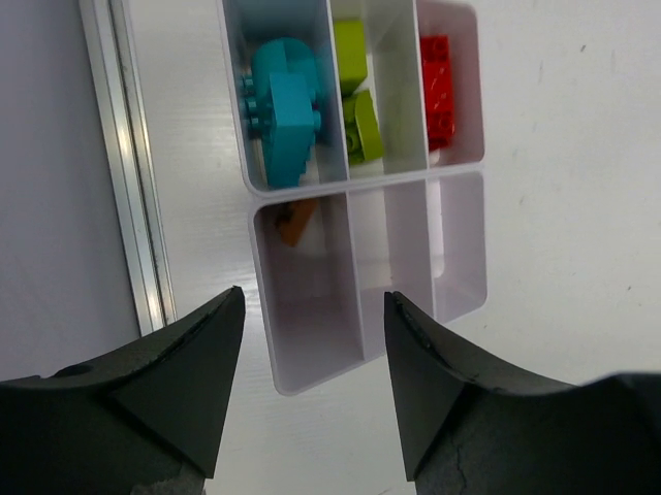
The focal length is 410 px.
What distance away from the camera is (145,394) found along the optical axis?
72 mm

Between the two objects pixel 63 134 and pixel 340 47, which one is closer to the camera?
pixel 340 47

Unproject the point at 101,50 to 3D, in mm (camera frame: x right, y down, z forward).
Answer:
(-165, -146, 290)

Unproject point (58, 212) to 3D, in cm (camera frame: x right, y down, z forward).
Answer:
(-16.8, -2.3, 24.8)

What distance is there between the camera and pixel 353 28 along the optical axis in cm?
23.1

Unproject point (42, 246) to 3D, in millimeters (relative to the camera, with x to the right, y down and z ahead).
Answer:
(-164, -2, 230)

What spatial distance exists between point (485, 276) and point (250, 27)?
0.210 metres

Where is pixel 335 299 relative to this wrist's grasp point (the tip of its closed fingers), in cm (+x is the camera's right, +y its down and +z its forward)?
(1.1, 2.0, 16.1)

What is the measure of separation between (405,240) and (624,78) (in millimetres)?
239

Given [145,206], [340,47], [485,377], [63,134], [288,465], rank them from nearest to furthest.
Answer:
[485,377], [340,47], [63,134], [145,206], [288,465]

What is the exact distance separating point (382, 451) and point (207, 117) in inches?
12.61

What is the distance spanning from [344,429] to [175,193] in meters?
0.245

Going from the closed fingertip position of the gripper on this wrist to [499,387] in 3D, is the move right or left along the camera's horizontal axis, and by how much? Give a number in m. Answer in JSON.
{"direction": "right", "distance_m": 0.034}

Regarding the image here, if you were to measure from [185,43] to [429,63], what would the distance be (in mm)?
168

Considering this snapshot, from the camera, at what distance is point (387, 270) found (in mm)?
329

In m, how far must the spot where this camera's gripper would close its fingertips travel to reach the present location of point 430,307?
0.123

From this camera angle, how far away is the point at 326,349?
0.763 feet

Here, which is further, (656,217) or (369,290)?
(656,217)

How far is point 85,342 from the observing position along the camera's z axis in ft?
0.870

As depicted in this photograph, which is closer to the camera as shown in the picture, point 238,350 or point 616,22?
point 238,350

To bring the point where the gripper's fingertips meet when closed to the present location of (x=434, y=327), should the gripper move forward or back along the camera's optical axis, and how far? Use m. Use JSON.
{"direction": "back", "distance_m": 0.043}

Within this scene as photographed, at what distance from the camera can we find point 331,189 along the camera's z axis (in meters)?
0.193

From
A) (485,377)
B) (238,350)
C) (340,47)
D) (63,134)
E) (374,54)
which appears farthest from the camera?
(374,54)

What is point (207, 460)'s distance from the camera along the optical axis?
108 mm

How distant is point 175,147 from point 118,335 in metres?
0.151

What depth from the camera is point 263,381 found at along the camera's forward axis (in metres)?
0.336

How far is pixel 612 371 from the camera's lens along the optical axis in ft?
1.265
